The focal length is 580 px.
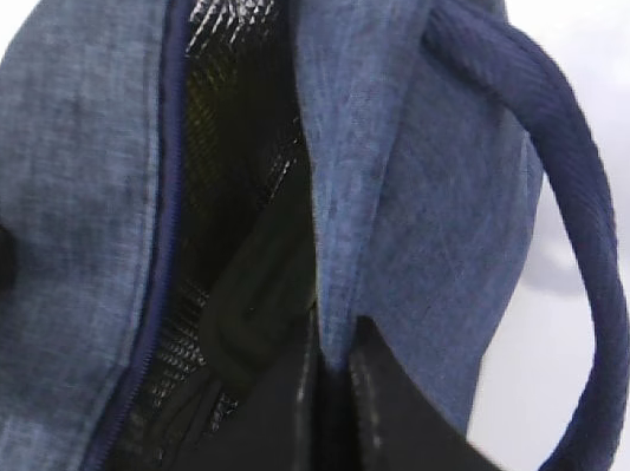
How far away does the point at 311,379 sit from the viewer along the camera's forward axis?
91mm

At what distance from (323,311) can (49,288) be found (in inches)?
2.65

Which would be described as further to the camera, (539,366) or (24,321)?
(539,366)

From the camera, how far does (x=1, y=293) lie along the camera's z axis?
0.436 ft

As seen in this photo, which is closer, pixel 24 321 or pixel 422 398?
pixel 422 398

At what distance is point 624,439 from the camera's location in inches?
10.18

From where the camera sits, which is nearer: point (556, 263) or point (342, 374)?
point (342, 374)

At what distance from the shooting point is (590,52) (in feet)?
1.10

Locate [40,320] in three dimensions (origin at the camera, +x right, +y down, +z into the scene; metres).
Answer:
(-0.061, 0.019, 0.133)

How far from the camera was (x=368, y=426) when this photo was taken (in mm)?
78

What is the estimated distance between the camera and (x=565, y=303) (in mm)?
287

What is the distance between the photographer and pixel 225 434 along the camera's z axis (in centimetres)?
7.7

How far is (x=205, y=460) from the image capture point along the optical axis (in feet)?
0.23

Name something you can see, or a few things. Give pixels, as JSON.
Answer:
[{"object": "loop handle", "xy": [586, 265]}]

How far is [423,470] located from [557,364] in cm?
23.7

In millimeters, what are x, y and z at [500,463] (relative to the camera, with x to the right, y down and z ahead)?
(86, 106, 270)

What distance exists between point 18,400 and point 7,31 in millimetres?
431
